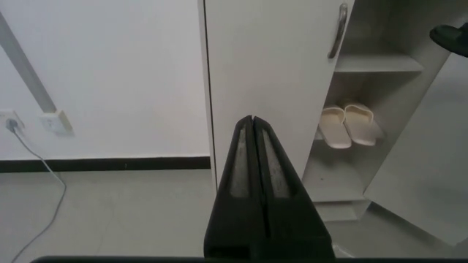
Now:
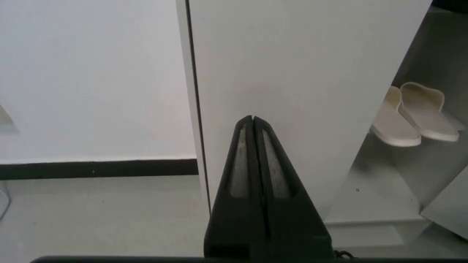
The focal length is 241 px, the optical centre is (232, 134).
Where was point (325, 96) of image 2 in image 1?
[285, 120]
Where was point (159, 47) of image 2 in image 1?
[182, 78]
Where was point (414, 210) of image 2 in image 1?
[360, 192]
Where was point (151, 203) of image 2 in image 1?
[172, 189]
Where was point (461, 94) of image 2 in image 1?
[383, 114]
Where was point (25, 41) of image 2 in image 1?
[92, 75]
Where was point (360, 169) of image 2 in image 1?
[326, 163]
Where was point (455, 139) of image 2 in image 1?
[373, 144]
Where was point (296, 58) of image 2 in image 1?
[268, 102]
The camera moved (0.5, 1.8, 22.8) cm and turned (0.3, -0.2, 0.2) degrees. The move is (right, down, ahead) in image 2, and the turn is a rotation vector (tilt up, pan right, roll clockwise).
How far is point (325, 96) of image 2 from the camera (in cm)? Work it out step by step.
Match in image 1: (285, 120)
Lens distortion: small
Without the rotation = (285, 120) rotated by (-0.3, 0.2, -0.2) degrees = (286, 121)
Disparity in x = 286 - 325 = -39 px
Pixels from centre = 286 - 232 = 54 px
Depth = (focal length * move right - pixels from centre * move ahead) / disparity = (241 * 0.5 - 54 * 22.8) / (-39) = (120.5 - 1231.2) / (-39) = -1110.7 / (-39) = 28.5 cm
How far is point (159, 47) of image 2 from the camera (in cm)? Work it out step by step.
Match in image 1: (182, 78)
Lens distortion: small
Without the rotation = (182, 78) rotated by (-0.3, 0.2, -0.2) degrees = (183, 80)
Disparity in y = 80 - 47 = 33 px
Pixels from centre = 80 - 134 = -54 px
Depth = (focal length * move down - pixels from centre * move ahead) / disparity = (241 * 1.8 - (-54) * 22.8) / 33 = (433.8 - (-1231.2)) / 33 = 1665 / 33 = 50.5 cm
